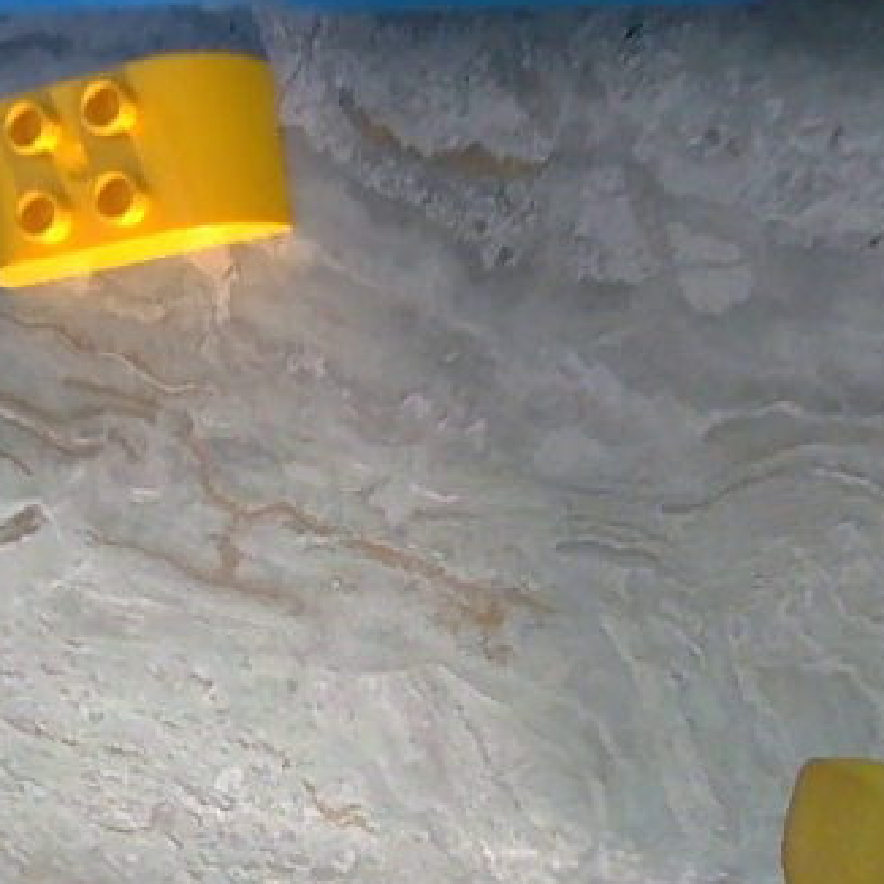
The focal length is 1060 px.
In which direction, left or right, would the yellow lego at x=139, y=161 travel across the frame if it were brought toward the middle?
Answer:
Right.
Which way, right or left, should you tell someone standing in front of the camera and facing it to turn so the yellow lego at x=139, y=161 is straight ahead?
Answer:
Right.
